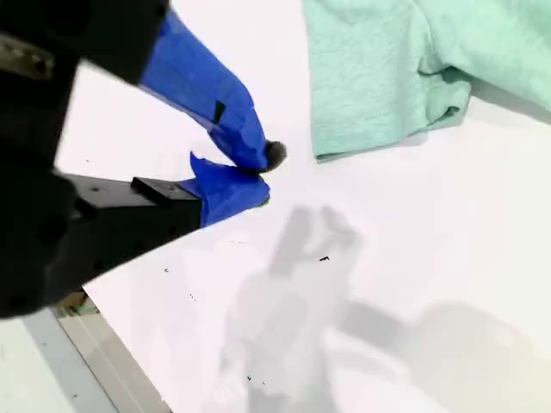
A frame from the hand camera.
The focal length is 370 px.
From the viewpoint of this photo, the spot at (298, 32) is 215 millimetres away.
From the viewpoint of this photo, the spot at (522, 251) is 129 millimetres away.
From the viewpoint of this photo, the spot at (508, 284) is 130 millimetres away.
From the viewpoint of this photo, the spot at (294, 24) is 217 millimetres away.
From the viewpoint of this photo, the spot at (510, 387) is 126 millimetres away.
